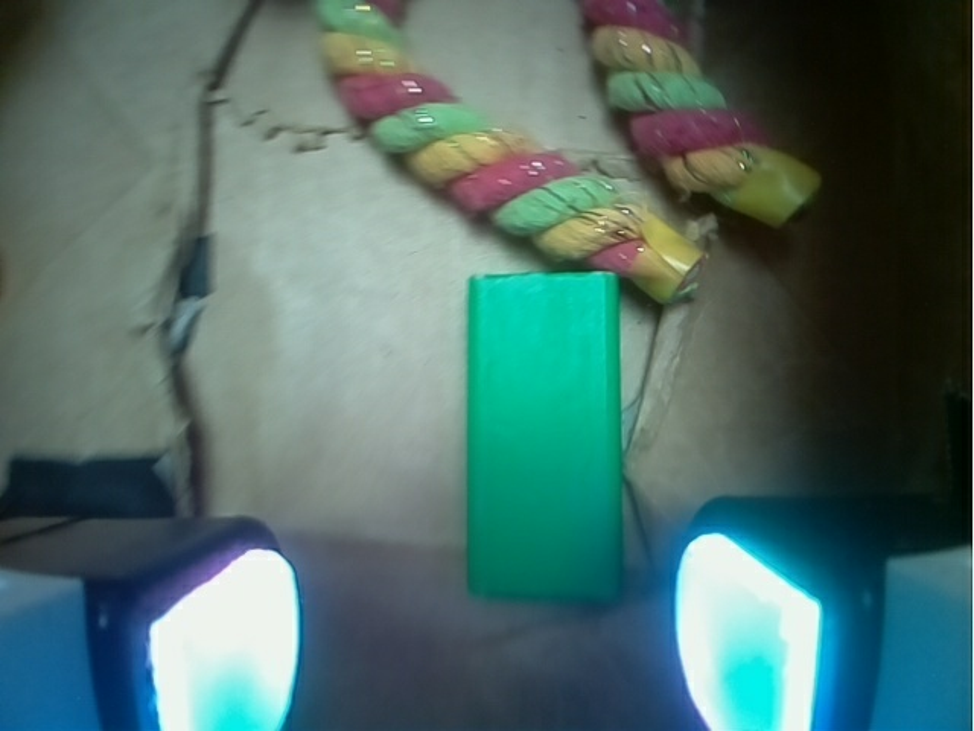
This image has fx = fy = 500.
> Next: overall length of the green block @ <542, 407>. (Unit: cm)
6.1 cm
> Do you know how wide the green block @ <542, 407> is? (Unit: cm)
2.9 cm
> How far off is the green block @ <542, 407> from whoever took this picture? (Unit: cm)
9.5 cm
